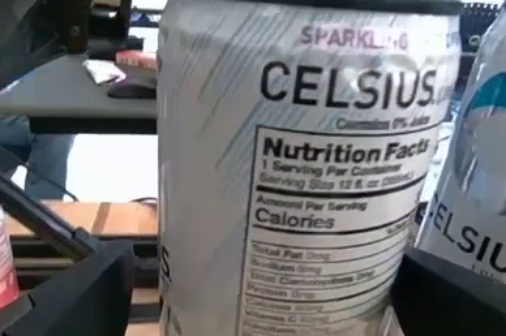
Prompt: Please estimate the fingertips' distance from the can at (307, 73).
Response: 59 millimetres.

